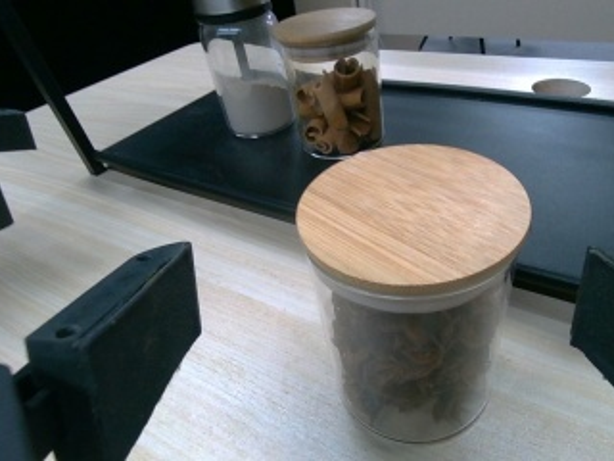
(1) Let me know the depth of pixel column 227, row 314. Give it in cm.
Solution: 21.9 cm
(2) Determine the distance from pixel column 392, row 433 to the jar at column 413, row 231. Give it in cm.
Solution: 8.2 cm
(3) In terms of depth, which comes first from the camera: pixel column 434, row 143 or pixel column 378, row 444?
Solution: Pixel column 378, row 444
